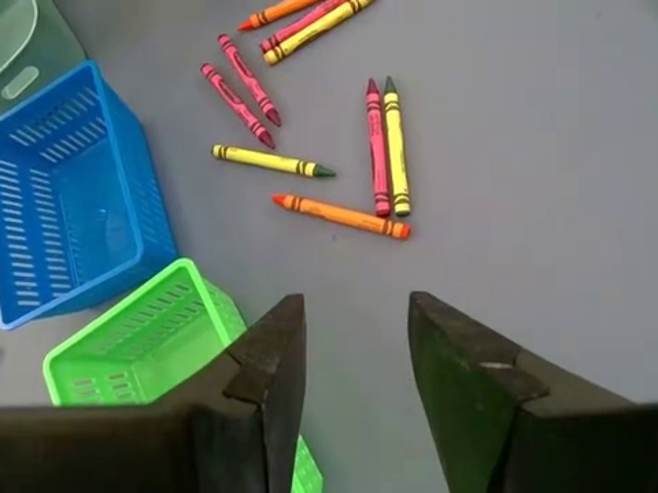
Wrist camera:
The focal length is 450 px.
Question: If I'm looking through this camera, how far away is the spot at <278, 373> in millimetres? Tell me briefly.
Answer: The depth of the spot at <278, 373> is 70 mm.

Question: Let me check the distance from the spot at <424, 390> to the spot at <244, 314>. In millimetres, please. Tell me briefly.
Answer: distance from the spot at <424, 390> to the spot at <244, 314> is roughly 202 mm

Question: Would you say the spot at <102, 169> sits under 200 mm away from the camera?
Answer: No.

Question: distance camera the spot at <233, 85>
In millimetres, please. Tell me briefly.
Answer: The spot at <233, 85> appears at a camera distance of 321 mm.

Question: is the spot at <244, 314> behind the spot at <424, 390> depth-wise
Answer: Yes.

